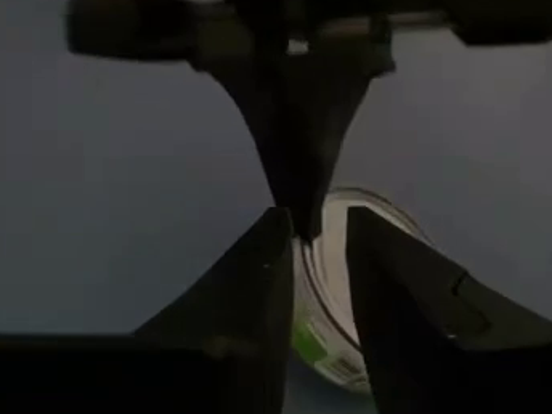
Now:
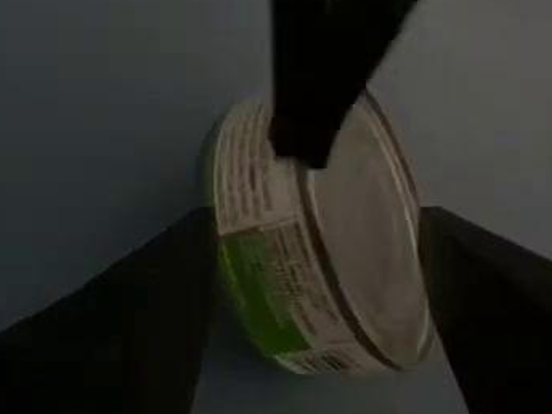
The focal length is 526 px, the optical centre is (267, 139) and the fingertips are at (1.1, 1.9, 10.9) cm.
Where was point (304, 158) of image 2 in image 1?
[300, 234]
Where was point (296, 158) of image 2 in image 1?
[299, 236]
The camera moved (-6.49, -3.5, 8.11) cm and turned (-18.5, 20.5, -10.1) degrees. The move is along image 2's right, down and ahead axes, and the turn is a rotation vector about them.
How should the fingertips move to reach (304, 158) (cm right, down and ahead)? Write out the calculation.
Same point in image 1: (300, 234)
Lens distortion: small
Corrected for the turn = (300, 234) rotated by (18.5, -20.5, 10.1) degrees = (104, 49)
Parallax in x = 104 − 304 = -200 px
Pixels from centre = 104 − 267 = -163 px
Depth = (focal length × move right − pixels from centre × move ahead) ÷ parallax = (526 × (-6.49) − (-163) × 8.11) ÷ (-200) = (-3413.74 − (-1321.93)) ÷ (-200) = -2091.81 ÷ (-200) = 10.5 cm
Right of the camera = (x − centre x) × depth ÷ focal length = (304 − 267) × 10.5 ÷ 526 = 0.7 cm
Down from the camera = (y − centre y) × depth ÷ focal length = (158 − 139) × 10.5 ÷ 526 = 0.4 cm
Offset = (right, down, depth) − fingertips = (0.7, 0.4, 10.5) − (1.1, 1.9, 10.9) = (-0.4, -1.5, -0.4) cm
Between the fingers? maybe
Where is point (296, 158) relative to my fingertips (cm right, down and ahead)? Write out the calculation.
Same point in image 1: (299, 236)
Lens distortion: small
Corrected for the turn = (299, 236) rotated by (18.5, -20.5, 10.1) degrees = (103, 51)
Parallax in x = 103 − 296 = -193 px
Pixels from centre = 103 − 267 = -164 px
Depth = (focal length × move right − pixels from centre × move ahead) ÷ parallax = (526 × (-6.49) − (-164) × 8.11) ÷ (-193) = (-3413.74 − (-1330.04)) ÷ (-193) = -2083.7 ÷ (-193) = 10.8 cm
Right of the camera = (x − centre x) × depth ÷ focal length = (296 − 267) × 10.8 ÷ 526 = 0.6 cm
Down from the camera = (y − centre y) × depth ÷ focal length = (158 − 139) × 10.8 ÷ 526 = 0.4 cm
Offset = (right, down, depth) − fingertips = (0.6, 0.4, 10.8) − (1.1, 1.9, 10.9) = (-0.5, -1.5, -0.1) cm
Between the fingers? maybe
